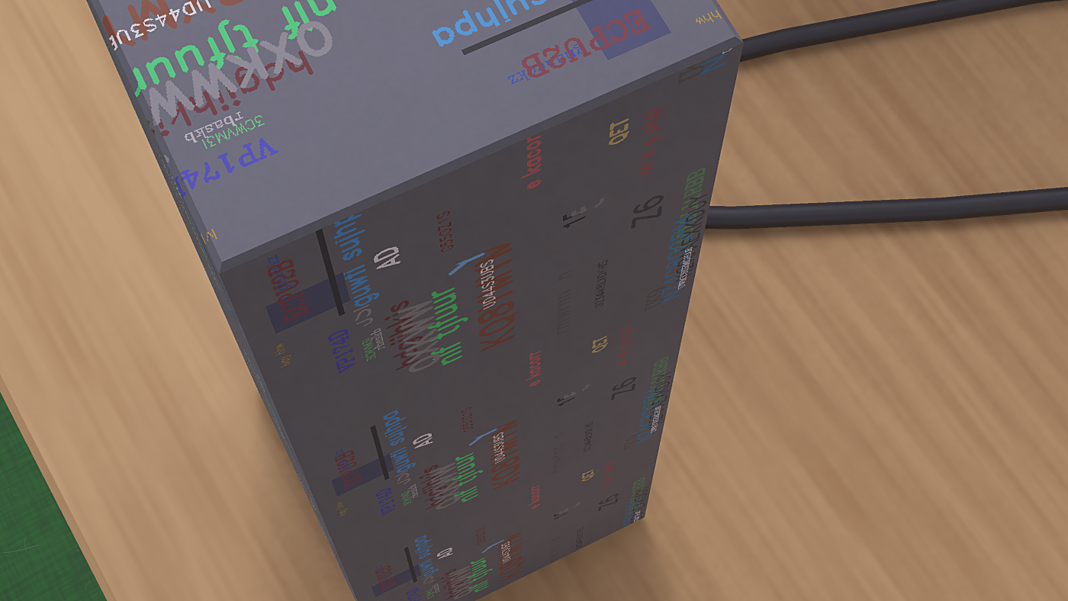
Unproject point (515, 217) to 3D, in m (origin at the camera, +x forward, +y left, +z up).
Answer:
(0.206, 0.002, 0.010)

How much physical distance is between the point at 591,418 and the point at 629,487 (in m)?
0.058

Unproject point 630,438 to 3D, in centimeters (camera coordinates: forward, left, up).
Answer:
(31.5, -1.8, -2.6)

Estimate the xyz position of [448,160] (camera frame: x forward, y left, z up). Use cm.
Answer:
(18.7, 1.0, 1.6)

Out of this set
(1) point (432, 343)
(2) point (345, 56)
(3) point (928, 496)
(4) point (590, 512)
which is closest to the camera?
(2) point (345, 56)

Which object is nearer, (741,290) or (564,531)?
(564,531)

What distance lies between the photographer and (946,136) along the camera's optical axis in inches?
16.34

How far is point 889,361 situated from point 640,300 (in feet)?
0.506

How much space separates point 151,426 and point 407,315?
0.608 ft

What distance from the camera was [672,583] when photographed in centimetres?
37.0

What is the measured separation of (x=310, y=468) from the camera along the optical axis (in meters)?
0.248

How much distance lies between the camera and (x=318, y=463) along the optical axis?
24.8 centimetres

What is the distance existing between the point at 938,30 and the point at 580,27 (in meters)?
0.256

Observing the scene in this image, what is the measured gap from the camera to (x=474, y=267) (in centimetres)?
21.3

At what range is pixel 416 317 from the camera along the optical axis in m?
0.218

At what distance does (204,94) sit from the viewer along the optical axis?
0.626ft

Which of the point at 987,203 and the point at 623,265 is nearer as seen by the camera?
the point at 623,265

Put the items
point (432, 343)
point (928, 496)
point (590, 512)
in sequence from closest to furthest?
point (432, 343), point (590, 512), point (928, 496)

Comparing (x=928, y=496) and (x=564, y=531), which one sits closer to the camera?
(x=564, y=531)

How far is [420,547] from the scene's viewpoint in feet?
1.022

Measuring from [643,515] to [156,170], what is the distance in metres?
0.148

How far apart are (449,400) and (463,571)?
99 mm

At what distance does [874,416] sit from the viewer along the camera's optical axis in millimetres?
386
